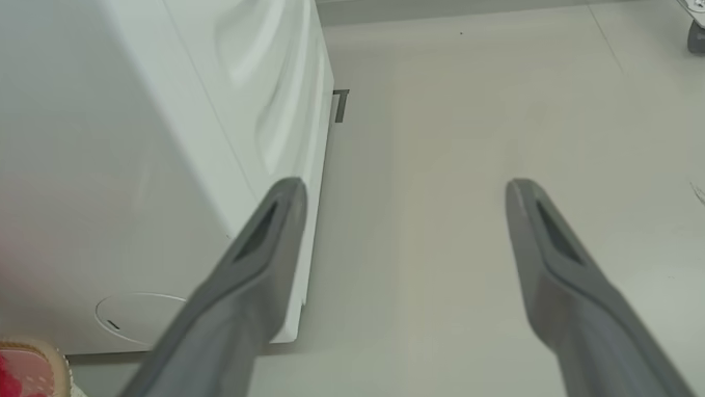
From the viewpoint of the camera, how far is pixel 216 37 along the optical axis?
0.370m

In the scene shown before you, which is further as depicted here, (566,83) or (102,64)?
(566,83)

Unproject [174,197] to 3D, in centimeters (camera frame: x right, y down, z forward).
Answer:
(-12.0, -0.1, 34.2)

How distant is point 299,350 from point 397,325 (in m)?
0.103

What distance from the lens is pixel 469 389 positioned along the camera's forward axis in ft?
1.528

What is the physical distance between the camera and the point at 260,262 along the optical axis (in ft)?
0.284

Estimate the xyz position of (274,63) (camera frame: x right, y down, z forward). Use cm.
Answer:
(-8.1, -13.5, 50.6)

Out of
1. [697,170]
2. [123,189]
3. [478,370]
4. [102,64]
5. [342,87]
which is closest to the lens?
[102,64]

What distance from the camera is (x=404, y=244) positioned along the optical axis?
599mm

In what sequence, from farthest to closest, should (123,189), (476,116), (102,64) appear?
(476,116) > (123,189) > (102,64)

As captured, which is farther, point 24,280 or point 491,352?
point 491,352

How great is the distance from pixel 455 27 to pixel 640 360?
94.6cm

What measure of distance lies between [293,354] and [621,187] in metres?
0.429

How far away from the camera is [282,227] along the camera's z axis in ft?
0.312

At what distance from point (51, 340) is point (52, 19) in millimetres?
365

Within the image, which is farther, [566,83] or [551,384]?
[566,83]

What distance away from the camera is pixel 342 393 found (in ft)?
1.594

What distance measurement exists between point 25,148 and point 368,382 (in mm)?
344

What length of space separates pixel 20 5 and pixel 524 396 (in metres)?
0.461

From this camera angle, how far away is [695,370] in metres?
0.436

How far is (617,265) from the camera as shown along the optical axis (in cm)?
52.5

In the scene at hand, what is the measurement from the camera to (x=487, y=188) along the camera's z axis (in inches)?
25.08

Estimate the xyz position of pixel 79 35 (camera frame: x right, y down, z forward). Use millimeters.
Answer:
(-136, -81, 253)
